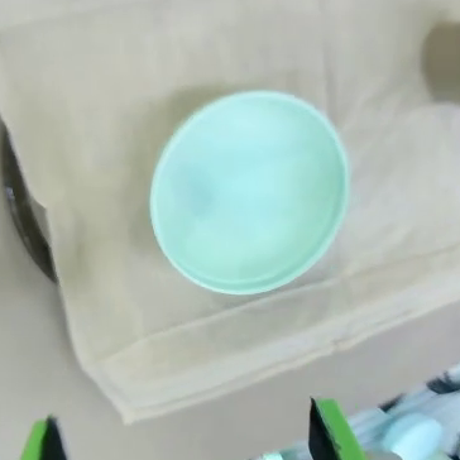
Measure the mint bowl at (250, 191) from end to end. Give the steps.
Real size: about 11.6 cm
Endpoints: (248, 91), (248, 295)
Size in pixels = 295 - 91 = 204 px
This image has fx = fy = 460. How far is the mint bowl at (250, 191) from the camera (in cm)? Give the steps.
Depth = focal length * real size / size in pixels = 460 * 11.6 / 204 = 26.2 cm
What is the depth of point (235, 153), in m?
0.259
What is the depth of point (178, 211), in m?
0.258
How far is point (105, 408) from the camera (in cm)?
34.5
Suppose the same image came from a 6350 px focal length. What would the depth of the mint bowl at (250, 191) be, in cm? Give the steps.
Depth = focal length * real size / size in pixels = 6350 * 11.6 / 204 = 361.1 cm
